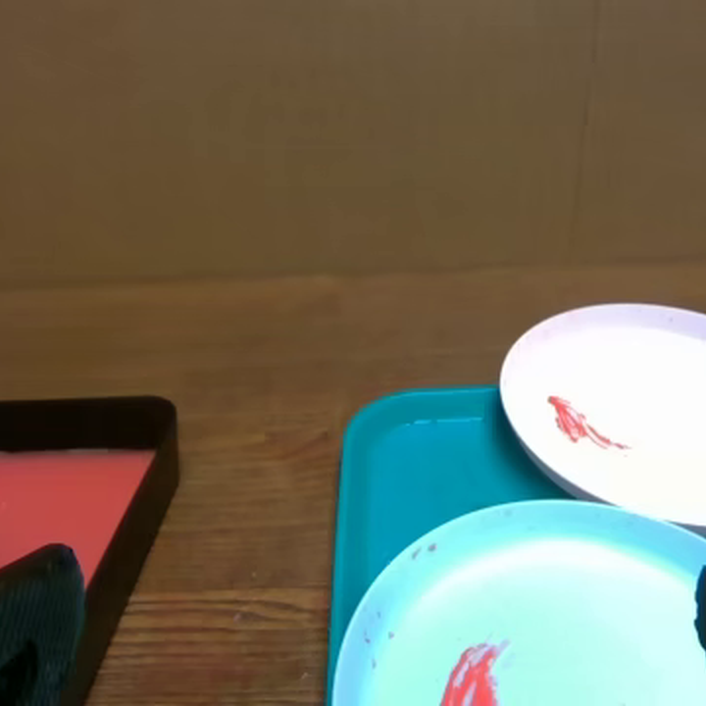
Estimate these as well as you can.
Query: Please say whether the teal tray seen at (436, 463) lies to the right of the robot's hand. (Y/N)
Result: Y.
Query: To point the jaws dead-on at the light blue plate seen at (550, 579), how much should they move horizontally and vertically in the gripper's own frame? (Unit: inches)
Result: Right by 2.8 in, then down by 5.7 in.
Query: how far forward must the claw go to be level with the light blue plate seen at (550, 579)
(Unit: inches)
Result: 5.6 in.
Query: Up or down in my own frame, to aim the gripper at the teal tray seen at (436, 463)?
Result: Down.
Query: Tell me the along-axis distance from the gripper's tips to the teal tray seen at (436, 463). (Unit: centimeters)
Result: 23.0 cm.
